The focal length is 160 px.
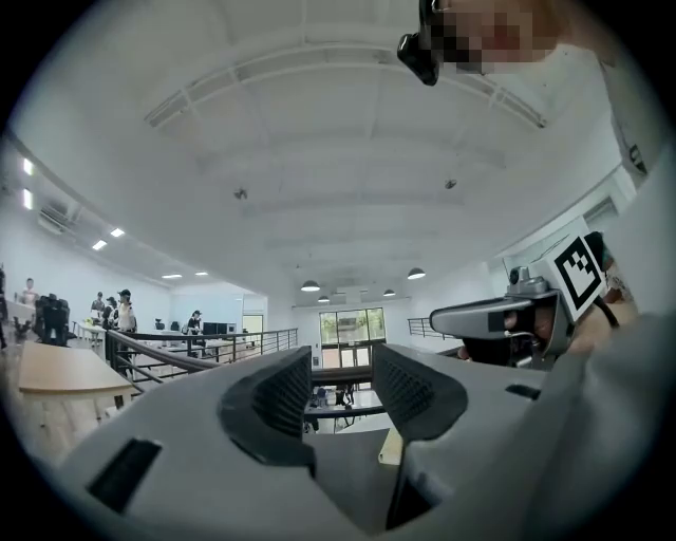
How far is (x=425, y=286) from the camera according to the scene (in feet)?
22.52

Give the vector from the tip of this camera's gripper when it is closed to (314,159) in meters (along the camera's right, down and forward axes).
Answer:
(-0.404, -1.852, 2.176)

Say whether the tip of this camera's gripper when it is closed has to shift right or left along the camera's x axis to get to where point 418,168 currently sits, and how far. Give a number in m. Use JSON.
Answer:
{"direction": "right", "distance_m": 1.467}

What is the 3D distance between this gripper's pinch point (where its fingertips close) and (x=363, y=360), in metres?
8.80

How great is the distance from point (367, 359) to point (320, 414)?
8.05m

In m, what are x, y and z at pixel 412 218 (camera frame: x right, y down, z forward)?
(1.956, -1.350, 3.897)

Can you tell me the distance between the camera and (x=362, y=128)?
1847 mm

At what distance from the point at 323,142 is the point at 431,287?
6635mm

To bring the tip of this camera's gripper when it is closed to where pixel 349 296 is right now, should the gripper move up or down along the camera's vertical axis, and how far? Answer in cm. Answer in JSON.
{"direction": "down", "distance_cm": 121.8}

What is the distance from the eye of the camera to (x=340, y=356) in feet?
24.53

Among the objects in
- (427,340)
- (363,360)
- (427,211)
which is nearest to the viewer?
(427,211)

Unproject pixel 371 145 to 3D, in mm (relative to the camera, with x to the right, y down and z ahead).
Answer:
(510, -1935, 2096)

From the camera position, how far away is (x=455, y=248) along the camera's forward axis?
471.4 centimetres

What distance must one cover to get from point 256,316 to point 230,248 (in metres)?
3.08

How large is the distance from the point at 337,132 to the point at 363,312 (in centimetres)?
758.2

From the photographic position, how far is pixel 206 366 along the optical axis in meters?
0.67

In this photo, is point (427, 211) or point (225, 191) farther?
point (427, 211)

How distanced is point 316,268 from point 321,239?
1.61 m

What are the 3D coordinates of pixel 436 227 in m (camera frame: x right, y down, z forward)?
(2.932, -1.238, 4.248)

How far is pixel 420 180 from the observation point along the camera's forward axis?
8.953 feet

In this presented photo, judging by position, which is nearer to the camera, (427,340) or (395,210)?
(395,210)

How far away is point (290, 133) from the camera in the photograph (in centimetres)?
183.4

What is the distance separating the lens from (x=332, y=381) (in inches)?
26.07

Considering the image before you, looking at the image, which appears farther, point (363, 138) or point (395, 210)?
point (395, 210)

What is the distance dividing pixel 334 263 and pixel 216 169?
14.593 feet

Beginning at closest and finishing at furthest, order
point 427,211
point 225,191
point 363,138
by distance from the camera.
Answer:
point 363,138 < point 225,191 < point 427,211

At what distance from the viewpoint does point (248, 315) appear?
527.7 centimetres
